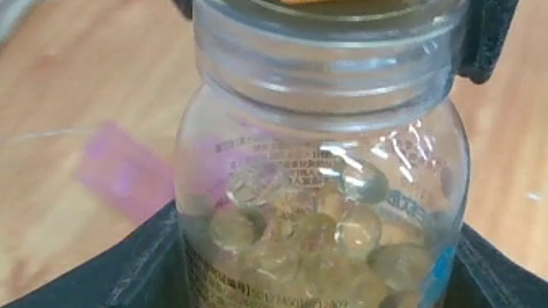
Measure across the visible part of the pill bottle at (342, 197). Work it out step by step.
True size ≈ 4.8 cm
Opposite edges: (176, 196), (465, 198)
Size in the image = √((465 - 176)² + (198 - 196)²) = 289 px
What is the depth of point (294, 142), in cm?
8.8
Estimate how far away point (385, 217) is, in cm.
9.5
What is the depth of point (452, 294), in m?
0.117
